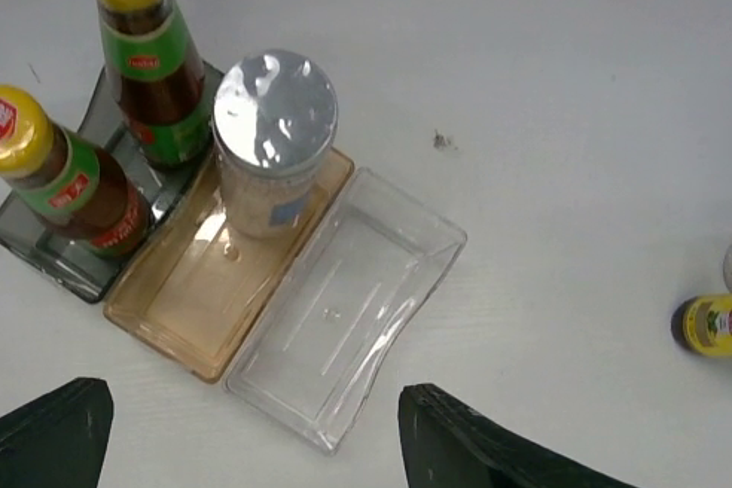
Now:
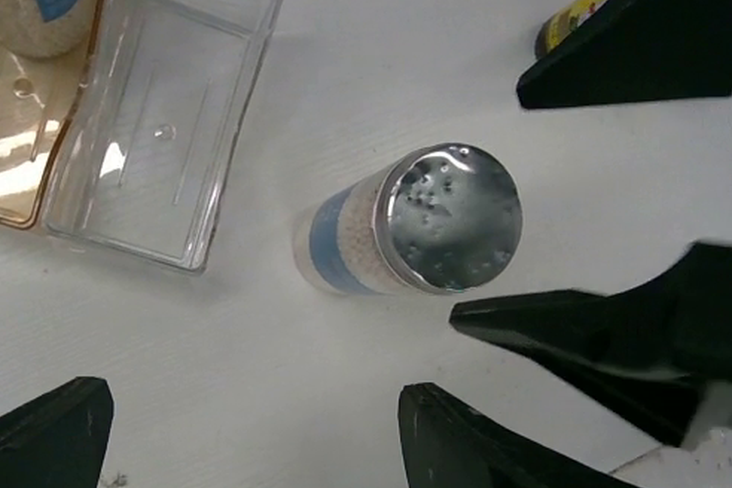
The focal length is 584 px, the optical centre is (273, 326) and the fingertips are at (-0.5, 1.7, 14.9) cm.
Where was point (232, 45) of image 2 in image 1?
[405, 258]
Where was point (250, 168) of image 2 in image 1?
[392, 361]
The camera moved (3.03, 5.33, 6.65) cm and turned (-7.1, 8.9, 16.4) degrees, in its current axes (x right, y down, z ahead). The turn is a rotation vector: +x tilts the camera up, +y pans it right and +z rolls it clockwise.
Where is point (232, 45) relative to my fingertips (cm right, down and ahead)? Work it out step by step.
Same point in image 1: (405, 258)
Lens distortion: small
Corrected for the turn = (405, 258) rotated by (7.1, -8.9, -16.4) degrees = (281, 164)
Disparity in y = 164 - 45 = 119 px
Pixels from centre = 164 - 326 = -162 px
Depth = (focal length * move down - pixels from centre * move ahead) / disparity = (584 * 5.33 - (-162) * 6.65) / 119 = (3112.72 - (-1077.3)) / 119 = 4190.02 / 119 = 35.2 cm
Right of the camera ≈ -2.5 cm
Down from the camera ≈ -17.1 cm
Offset = (right, down, depth) - fingertips = (-2.5, -17.1, 35.2) - (-0.5, 1.7, 14.9) = (-2.0, -18.8, 20.3) cm
If I closed now, would that point be between the fingertips? no
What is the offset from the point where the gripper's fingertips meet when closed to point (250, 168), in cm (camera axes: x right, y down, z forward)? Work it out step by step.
Same point in image 1: (392, 361)
Lens distortion: small
Corrected for the turn = (392, 361) rotated by (7.1, -8.9, -16.4) degrees = (296, 268)
Disparity in y = 268 - 168 = 100 px
Pixels from centre = 268 - 326 = -58 px
Depth = (focal length * move down - pixels from centre * move ahead) / disparity = (584 * 5.33 - (-58) * 6.65) / 100 = (3112.72 - (-385.7)) / 100 = 3498.42 / 100 = 35.0 cm
Right of the camera = (x - centre x) * depth / focal length = (250 - 273) * 35.0 / 584 = -1.4 cm
Down from the camera = (y - centre y) * depth / focal length = (168 - 326) * 35.0 / 584 = -9.5 cm
Offset = (right, down, depth) - fingertips = (-1.4, -9.5, 35.0) - (-0.5, 1.7, 14.9) = (-0.9, -11.2, 20.1) cm
If I closed now, would that point be between the fingertips? no
